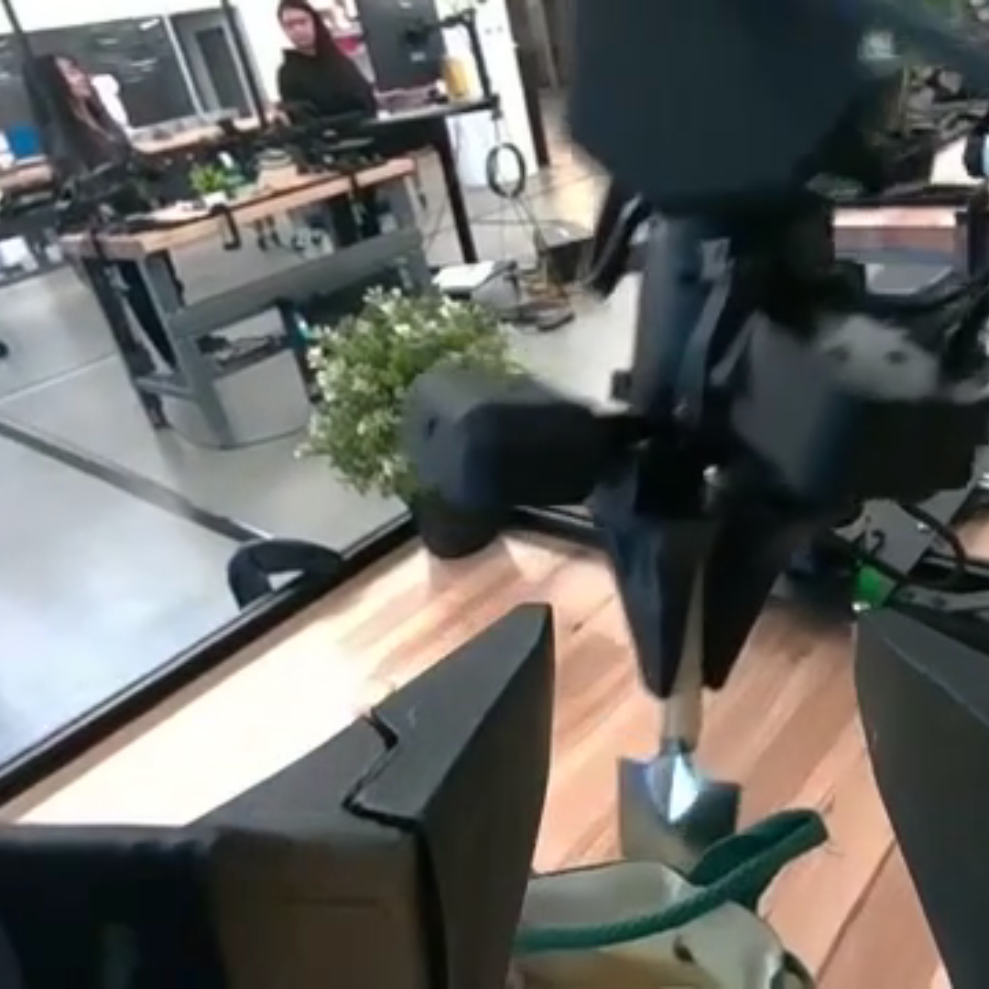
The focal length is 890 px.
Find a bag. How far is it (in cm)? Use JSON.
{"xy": [635, 924], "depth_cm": 26.8}
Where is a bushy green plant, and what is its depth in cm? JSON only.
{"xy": [410, 333], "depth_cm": 66.8}
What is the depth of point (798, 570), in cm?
62.9
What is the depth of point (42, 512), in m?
3.291
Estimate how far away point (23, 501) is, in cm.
342.5
